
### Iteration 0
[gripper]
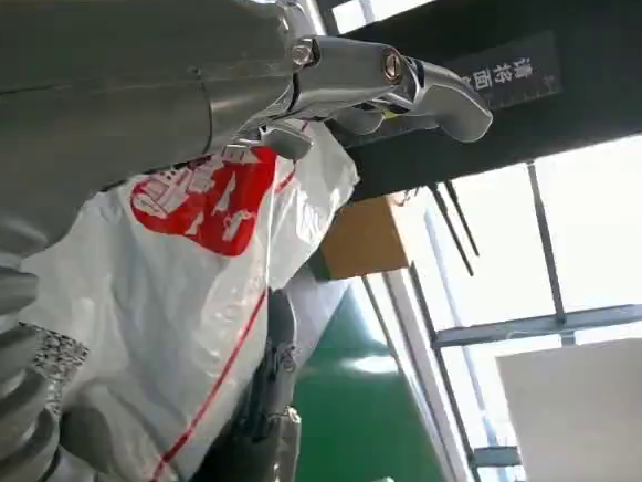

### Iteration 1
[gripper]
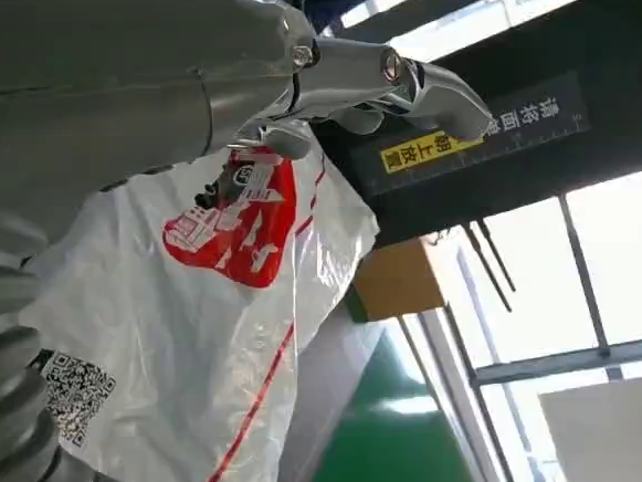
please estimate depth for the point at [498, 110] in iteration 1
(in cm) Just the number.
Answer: 40.6
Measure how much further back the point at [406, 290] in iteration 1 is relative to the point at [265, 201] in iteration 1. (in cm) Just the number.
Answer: 34.1
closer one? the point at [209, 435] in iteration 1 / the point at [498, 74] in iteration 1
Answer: point at [209, 435] in iteration 1
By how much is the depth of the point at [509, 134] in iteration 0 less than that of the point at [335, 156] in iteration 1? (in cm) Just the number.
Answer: 6.6
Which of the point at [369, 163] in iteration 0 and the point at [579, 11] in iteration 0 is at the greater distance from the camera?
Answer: point at [369, 163] in iteration 0
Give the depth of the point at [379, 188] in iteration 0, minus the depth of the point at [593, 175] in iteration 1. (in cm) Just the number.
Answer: 7.3
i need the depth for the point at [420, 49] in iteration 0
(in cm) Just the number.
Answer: 40.6
